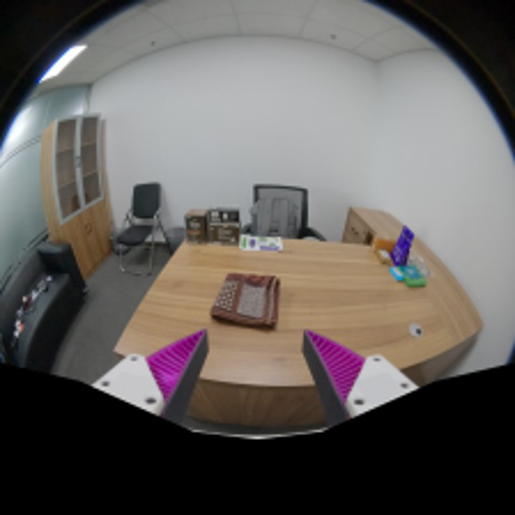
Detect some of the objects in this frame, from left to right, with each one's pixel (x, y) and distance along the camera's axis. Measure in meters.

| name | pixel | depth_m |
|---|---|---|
| black office chair | [141, 219] | 2.055 |
| brown cardboard box | [194, 219] | 0.848 |
| brown cardboard box | [219, 233] | 0.884 |
| white paper booklet | [247, 242] | 0.947 |
| brown folded cloth | [249, 300] | 0.575 |
| gray backpack | [272, 217] | 1.347 |
| black office chair | [290, 219] | 1.373 |
| wooden cabinet | [357, 231] | 1.471 |
| orange box | [378, 244] | 0.913 |
| purple box | [398, 254] | 0.809 |
| green packet | [412, 274] | 0.722 |

